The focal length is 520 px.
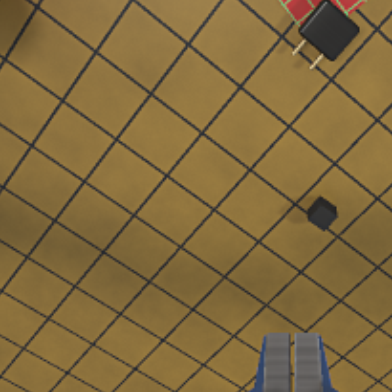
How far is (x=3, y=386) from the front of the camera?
2.170 feet

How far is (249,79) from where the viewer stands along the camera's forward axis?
1.471 ft

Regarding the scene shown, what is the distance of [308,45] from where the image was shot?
0.427 meters

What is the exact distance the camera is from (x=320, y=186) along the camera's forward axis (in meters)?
0.482

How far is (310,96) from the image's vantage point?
446 millimetres

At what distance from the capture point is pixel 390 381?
1.891 ft

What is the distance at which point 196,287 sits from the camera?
557 millimetres
